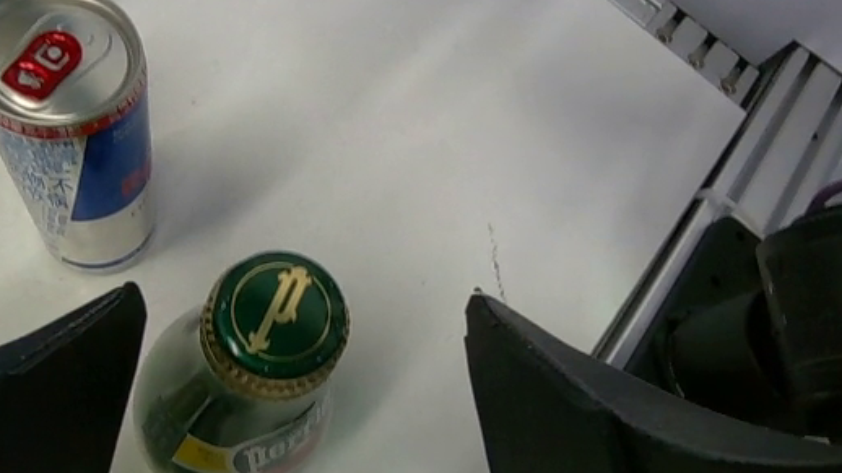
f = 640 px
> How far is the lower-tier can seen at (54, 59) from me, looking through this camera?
7.4 in
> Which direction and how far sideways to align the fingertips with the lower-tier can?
3.0 in left
